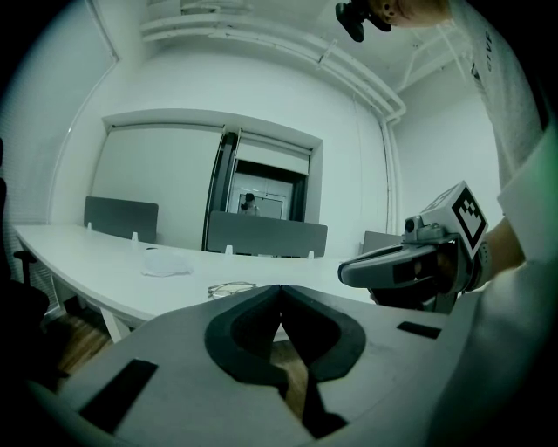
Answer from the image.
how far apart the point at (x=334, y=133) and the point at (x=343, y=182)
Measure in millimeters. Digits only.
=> 525
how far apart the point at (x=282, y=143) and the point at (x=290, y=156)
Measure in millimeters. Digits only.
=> 145
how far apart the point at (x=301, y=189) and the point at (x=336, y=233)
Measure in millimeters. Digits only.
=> 550
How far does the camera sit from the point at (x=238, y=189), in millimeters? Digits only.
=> 1393
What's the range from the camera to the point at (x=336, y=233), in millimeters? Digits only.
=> 1103
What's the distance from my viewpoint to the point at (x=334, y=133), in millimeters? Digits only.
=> 1129
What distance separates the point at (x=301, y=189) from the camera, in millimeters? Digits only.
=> 1309
